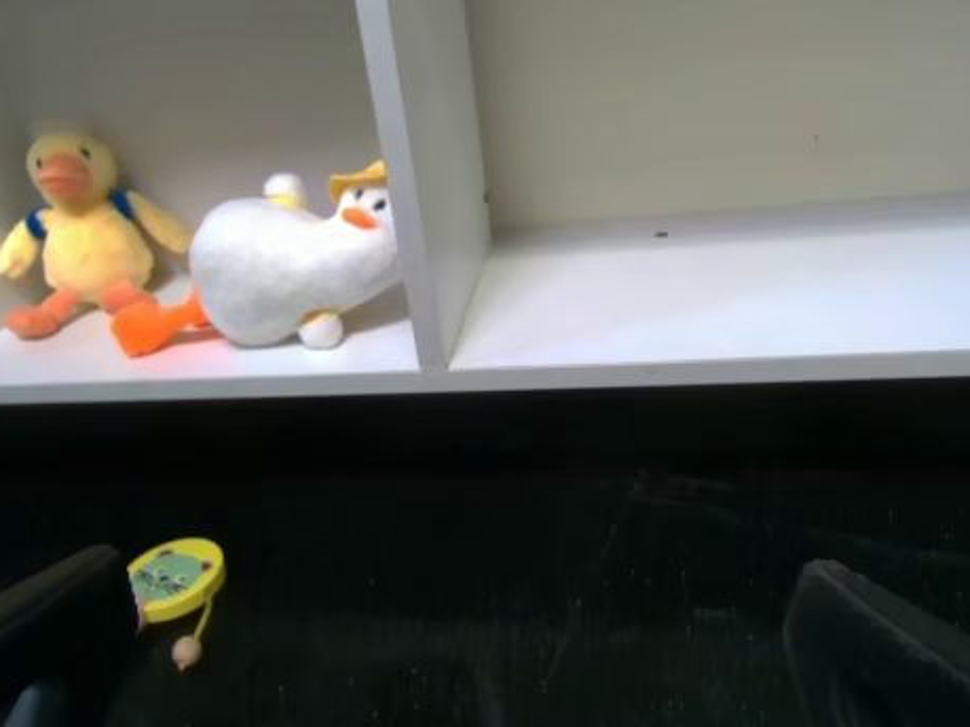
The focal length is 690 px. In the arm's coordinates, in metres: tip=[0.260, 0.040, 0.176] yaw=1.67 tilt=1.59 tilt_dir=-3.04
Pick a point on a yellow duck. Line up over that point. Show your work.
Yellow duck: pixel (96, 254)
Where the gripper would land: below the picture
Gap right in the picture ≈ -0.237 m
Gap up in the picture ≈ 0.323 m
Picture right, in the arm's axes = (cos(yaw), sin(yaw)) = (cos(1.67), sin(1.67)) = (-0.099, 0.995)
Picture up, in the arm's axes = (-sin(yaw), cos(yaw)) = (-0.995, -0.099)
Move = gap right × picture right + gap up × picture up = -0.237 × (-0.099, 0.995) + 0.323 × (-0.995, -0.099) = (-0.298, -0.268) m
Target = tip + move = (0.260, 0.040) + (-0.298, -0.268) = (-0.038, -0.228) m
Length of the move = √((-0.298)² + (-0.268)²) = 0.401 m
Lined up to begin with (within 0.02 m)? 0.401 ≥ 0.02, so no
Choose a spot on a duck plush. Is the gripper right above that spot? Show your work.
Duck plush: pixel (292, 265)
Where the gripper would land: below the picture
Gap right in the picture ≈ -0.096 m
Gap up in the picture ≈ 0.254 m
Picture right, in the arm's axes = (cos(yaw), sin(yaw)) = (cos(1.67), sin(1.67)) = (-0.099, 0.995)
Picture up, in the arm's axes = (-sin(yaw), cos(yaw)) = (-0.995, -0.099)
Move = gap right × picture right + gap up × picture up = -0.096 × (-0.099, 0.995) + 0.254 × (-0.995, -0.099) = (-0.243, -0.121) m
Target = tip + move = (0.260, 0.040) + (-0.243, -0.121) = (0.017, -0.081) m
Length of the move = √((-0.243)² + (-0.121)²) = 0.271 m
Lined up (within 0.02 m)? 0.271 ≥ 0.02, so no
